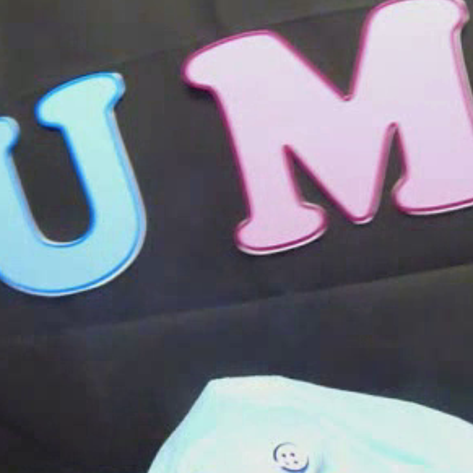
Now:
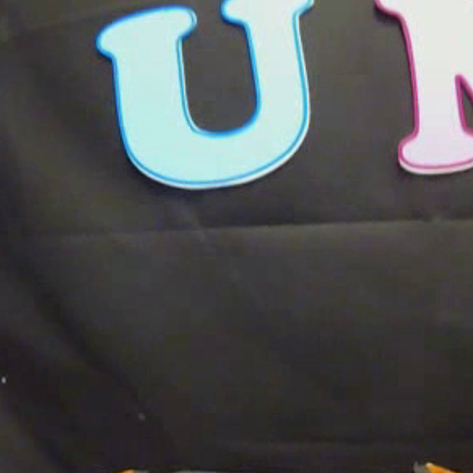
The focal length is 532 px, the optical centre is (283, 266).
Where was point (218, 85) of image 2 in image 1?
[53, 194]
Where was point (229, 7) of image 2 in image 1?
[44, 110]
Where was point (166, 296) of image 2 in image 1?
[68, 388]
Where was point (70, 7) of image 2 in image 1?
out of view
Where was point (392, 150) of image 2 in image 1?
[231, 236]
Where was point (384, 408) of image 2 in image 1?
hidden
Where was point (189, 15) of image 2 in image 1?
[10, 124]
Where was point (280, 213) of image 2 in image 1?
[145, 306]
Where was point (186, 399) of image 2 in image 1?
[114, 466]
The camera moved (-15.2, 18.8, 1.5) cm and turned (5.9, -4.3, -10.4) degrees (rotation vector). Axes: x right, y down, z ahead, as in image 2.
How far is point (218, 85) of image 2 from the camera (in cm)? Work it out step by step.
In image 1: (53, 194)
Lens distortion: too large to triangulate
Estimated depth ~ 68.4 cm
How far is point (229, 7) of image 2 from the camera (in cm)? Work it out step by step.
In image 1: (44, 110)
Lens distortion: too large to triangulate
Estimated depth ~ 66.2 cm
